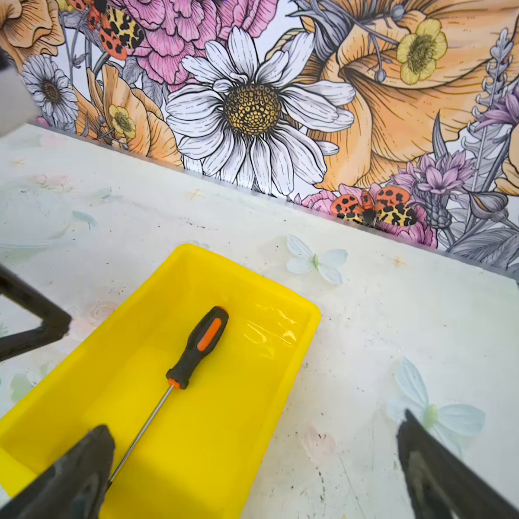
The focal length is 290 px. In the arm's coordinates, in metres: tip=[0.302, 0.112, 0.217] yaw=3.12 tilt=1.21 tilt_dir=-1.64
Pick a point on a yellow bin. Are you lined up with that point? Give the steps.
Yellow bin: at (187, 474)
Going straight down, the gripper lands at: (229, 501)
Offset right in the picture ≈ -0.036 m
Offset up in the picture ≈ 0.026 m
Picture right, in the arm's axes = (cos(yaw), sin(yaw)) = (cos(3.12), sin(3.12)) = (-1.000, 0.022)
Picture up, in the arm's axes = (-sin(yaw), cos(yaw)) = (-0.022, -1.000)
Move = offset right · picture right + offset up · picture up = -0.036 · (-1.000, 0.022) + 0.026 · (-0.022, -1.000) = (0.035, -0.027) m
Goal = tip + move = (0.302, 0.112) + (0.035, -0.027) = (0.337, 0.085) m
Length of the move = √(0.035² + (-0.027)²) = 0.044 m
Lined up (within 0.02 m)? 0.044 ≥ 0.02, so no
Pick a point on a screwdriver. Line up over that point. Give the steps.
Screwdriver: at (202, 341)
Going straight down, the gripper lands at: (229, 501)
Offset right in the picture ≈ -0.036 m
Offset up in the picture ≈ 0.138 m
Picture right, in the arm's axes = (cos(yaw), sin(yaw)) = (cos(3.12), sin(3.12)) = (-1.000, 0.022)
Picture up, in the arm's axes = (-sin(yaw), cos(yaw)) = (-0.022, -1.000)
Move = offset right · picture right + offset up · picture up = -0.036 · (-1.000, 0.022) + 0.138 · (-0.022, -1.000) = (0.033, -0.139) m
Goal = tip + move = (0.302, 0.112) + (0.033, -0.139) = (0.335, -0.027) m
Length of the move = √(0.033² + (-0.139)²) = 0.143 m
Lined up already (within 0.02 m)? 0.143 ≥ 0.02, so no
